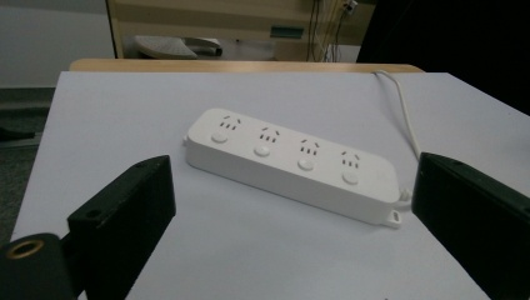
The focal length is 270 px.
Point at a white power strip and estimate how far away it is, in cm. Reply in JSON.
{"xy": [311, 170], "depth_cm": 24.5}
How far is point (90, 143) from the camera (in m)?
0.264
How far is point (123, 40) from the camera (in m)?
1.319
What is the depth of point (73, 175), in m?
0.230
